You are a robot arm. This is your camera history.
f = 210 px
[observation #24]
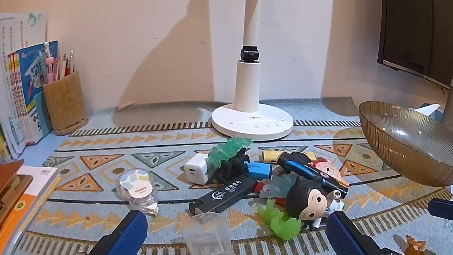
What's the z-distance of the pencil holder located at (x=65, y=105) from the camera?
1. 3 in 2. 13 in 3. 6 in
2
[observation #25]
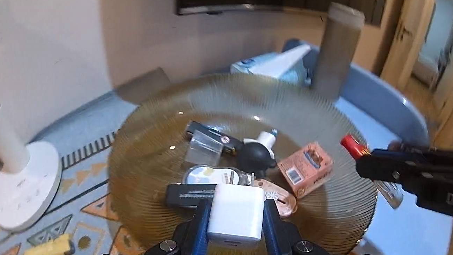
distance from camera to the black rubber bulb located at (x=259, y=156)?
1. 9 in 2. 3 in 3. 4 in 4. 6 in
1
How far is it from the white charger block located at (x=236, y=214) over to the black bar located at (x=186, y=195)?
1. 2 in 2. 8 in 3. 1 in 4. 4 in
4
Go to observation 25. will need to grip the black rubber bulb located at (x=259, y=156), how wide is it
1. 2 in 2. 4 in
1
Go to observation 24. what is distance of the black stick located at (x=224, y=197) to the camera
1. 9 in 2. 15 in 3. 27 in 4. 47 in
1
